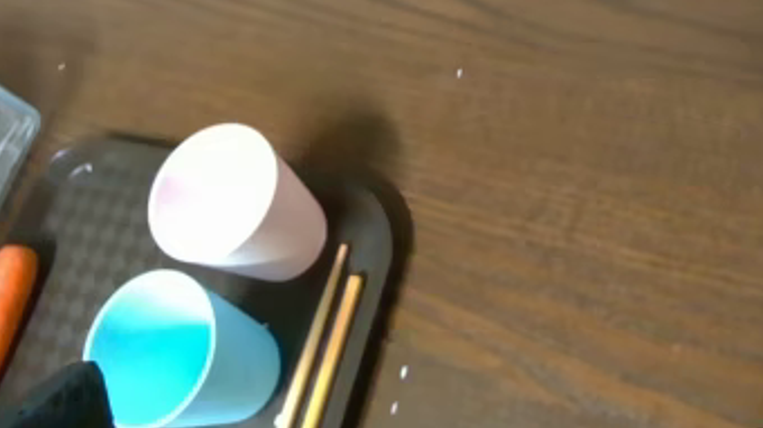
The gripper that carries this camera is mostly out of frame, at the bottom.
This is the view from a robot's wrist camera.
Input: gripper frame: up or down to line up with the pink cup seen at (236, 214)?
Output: down
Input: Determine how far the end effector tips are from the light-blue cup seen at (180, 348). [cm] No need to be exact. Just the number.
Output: 35
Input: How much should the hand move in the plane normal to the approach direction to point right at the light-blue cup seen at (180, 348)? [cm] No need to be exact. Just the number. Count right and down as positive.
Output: -15, 19
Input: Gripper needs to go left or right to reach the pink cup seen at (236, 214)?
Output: left
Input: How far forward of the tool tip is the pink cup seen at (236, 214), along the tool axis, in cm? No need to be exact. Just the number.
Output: 26
